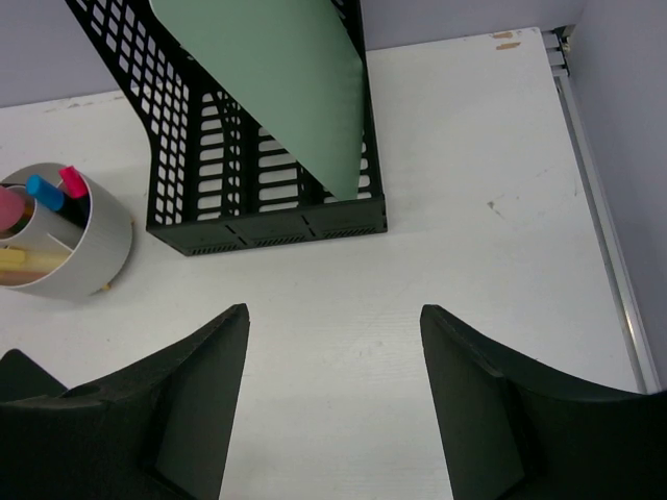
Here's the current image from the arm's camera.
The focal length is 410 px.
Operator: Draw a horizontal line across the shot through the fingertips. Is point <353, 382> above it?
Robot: No.
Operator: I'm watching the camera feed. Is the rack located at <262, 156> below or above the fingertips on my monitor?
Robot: In the image, the rack located at <262, 156> is above the fingertips.
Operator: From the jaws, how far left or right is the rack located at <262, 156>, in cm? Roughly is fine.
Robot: Around 9 cm left.
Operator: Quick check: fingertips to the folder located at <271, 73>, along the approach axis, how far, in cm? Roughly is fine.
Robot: 25 cm from the fingertips.
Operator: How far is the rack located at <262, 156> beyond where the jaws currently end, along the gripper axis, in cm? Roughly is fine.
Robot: Close to 37 cm.
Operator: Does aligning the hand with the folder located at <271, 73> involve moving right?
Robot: no
